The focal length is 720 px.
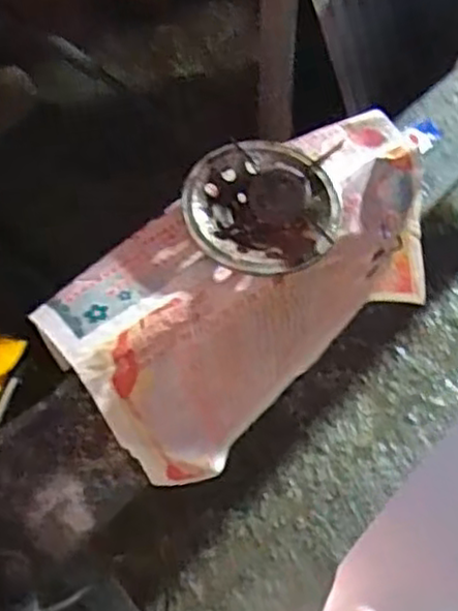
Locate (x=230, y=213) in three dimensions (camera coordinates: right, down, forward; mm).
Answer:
(2, -125, 965)

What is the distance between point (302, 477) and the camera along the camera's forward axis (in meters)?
1.446

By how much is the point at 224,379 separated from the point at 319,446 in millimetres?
565

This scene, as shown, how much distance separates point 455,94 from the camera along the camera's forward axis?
4.497 feet

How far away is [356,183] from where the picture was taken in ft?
3.249

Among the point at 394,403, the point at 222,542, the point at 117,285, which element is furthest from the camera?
the point at 394,403

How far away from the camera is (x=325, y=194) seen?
0.945 m

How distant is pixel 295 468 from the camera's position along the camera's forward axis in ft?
4.763

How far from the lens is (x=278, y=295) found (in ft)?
3.201

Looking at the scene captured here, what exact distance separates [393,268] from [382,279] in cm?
2.8

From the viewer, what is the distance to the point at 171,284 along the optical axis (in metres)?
0.899

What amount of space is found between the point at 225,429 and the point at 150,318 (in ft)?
0.785

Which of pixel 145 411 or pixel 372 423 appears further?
pixel 372 423

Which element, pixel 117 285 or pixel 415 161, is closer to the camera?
pixel 117 285

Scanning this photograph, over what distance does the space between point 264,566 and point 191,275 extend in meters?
0.682

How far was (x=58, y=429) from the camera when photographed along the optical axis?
1.078m

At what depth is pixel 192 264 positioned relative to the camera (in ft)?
2.988

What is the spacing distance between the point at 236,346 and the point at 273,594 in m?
0.588

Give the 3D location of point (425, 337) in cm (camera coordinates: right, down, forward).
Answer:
(43.1, 6.7, 158.9)

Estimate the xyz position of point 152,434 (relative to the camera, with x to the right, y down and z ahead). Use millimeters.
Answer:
(-94, 157, 934)

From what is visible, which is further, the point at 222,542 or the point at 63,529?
the point at 222,542

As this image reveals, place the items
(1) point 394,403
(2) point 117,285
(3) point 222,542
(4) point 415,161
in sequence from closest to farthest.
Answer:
(2) point 117,285, (4) point 415,161, (3) point 222,542, (1) point 394,403

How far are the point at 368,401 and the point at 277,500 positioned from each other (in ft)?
0.913
